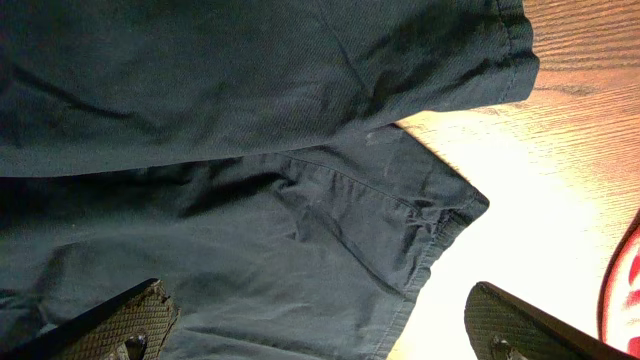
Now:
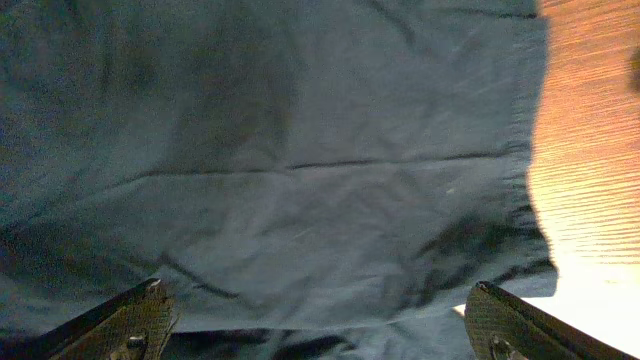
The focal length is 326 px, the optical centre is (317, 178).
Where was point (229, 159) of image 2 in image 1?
out of view
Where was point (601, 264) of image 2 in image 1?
[577, 71]
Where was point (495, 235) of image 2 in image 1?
[465, 25]
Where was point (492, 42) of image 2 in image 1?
out of view
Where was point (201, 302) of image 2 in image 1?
[80, 127]
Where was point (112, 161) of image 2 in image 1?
out of view
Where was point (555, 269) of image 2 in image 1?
[536, 60]
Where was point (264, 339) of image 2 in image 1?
[186, 180]
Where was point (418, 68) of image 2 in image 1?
out of view
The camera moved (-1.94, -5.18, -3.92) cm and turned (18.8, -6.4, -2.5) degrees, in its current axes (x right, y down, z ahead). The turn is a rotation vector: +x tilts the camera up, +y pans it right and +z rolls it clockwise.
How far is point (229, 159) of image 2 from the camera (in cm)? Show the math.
Match in image 1: out of view, so can't triangulate
Estimated depth ≈ 22.4 cm
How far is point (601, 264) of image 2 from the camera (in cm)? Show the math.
Match in image 1: (577, 71)
Lens distortion: small
Corrected for the turn = (577, 71) rotated by (-18.8, 6.4, 2.5) degrees = (630, 189)
Disparity in y = 189 − 264 = -75 px
Pixels from centre = 189 − 178 = 11 px
Depth = (focal length × move down − pixels from centre × move ahead) / disparity = (326 × (-5.18) − 11 × (-3.92)) / (-75) = (-1688.68 − (-43.12)) / (-75) = -1645.56 / (-75) = 21.9 cm
